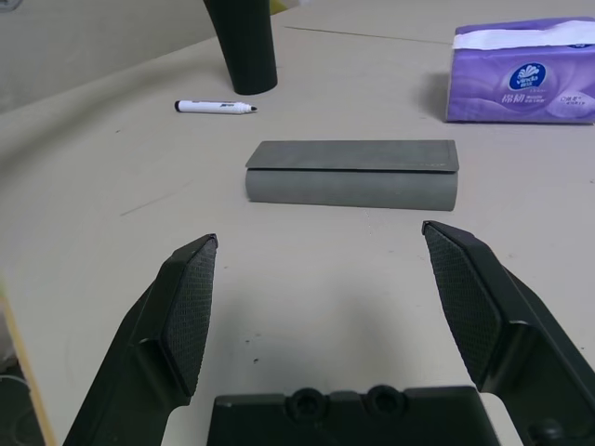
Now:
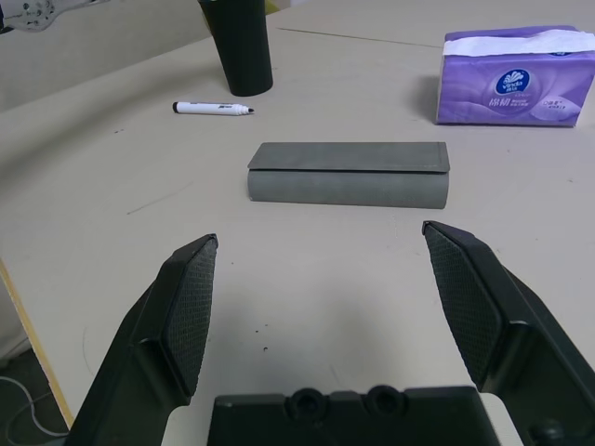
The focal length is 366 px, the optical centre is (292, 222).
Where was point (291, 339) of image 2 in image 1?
[286, 349]
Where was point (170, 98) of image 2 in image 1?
[172, 97]
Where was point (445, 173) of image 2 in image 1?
[454, 172]
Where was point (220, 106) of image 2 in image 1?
[222, 104]
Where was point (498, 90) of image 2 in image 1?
[512, 86]
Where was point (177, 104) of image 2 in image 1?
[178, 103]
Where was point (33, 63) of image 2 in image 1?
[41, 64]
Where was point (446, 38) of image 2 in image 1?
[457, 32]
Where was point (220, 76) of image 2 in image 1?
[224, 75]
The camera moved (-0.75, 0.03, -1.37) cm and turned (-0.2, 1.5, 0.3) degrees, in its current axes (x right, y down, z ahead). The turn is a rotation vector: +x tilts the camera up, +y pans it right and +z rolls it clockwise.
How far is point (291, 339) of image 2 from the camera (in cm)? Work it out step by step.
Match in image 1: (286, 349)
Lens distortion: small
Without the rotation = (286, 349) rotated by (0.2, -1.5, -0.3) degrees = (277, 348)
Disparity in x = 277 − 291 = -14 px
Pixels from centre = 277 − 292 = -15 px
Depth = (focal length × move right − pixels from centre × move ahead) / disparity = (366 × (-0.75) − (-15) × (-1.37)) / (-14) = (-274.5 − 20.55) / (-14) = -295.05 / (-14) = 21.1 cm
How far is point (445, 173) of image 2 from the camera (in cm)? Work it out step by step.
Match in image 1: (454, 172)
Lens distortion: small
Without the rotation = (454, 172) rotated by (0.2, -1.5, -0.3) degrees = (442, 170)
Disparity in x = 442 − 445 = -3 px, too small to triangulate
Depth by eye ≈ 25.4 cm
